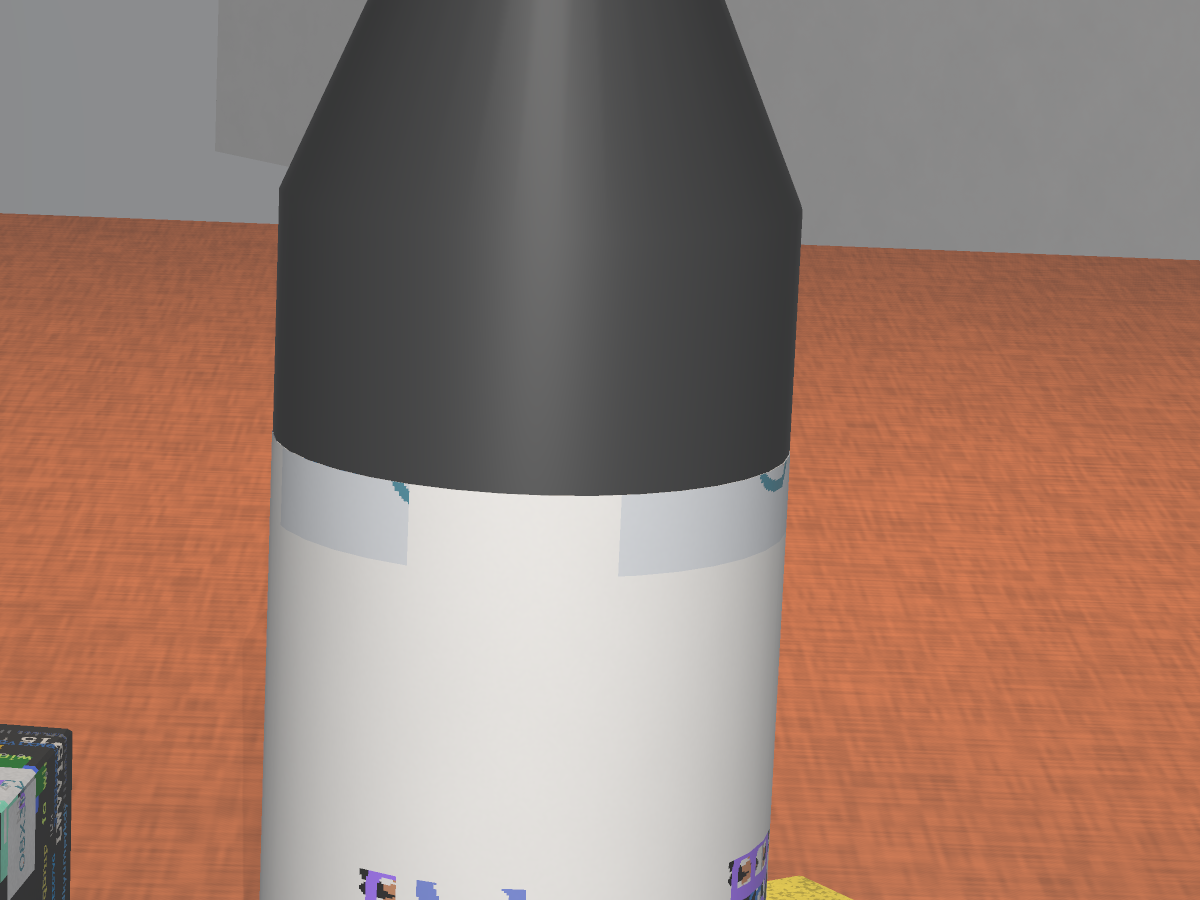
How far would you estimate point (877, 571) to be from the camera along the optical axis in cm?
116.2

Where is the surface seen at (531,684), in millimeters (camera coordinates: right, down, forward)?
(-10, 33, 565)

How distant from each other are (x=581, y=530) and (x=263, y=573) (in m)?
0.574

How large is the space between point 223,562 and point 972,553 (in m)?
0.221

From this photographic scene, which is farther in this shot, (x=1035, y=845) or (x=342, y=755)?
(x=1035, y=845)

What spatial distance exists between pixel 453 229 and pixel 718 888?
106mm

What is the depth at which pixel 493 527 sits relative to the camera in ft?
1.840

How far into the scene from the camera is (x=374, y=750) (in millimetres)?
573

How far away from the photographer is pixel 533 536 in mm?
561

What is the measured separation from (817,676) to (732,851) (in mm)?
460

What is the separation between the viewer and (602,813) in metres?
0.572

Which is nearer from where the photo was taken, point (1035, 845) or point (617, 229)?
point (617, 229)

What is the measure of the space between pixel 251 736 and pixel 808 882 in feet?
0.783

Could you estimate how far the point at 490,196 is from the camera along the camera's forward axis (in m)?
0.554

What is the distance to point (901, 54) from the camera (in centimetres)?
513.5

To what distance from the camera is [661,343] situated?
56.0 centimetres

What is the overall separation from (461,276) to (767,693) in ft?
0.271

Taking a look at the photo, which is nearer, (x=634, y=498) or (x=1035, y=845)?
(x=634, y=498)

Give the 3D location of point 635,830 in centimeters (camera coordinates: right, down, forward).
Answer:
(0.5, 5.4, 57.4)

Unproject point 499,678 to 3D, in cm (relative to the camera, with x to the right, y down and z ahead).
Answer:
(-1.4, 3.2, 56.5)

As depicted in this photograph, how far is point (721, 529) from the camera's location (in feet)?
1.879
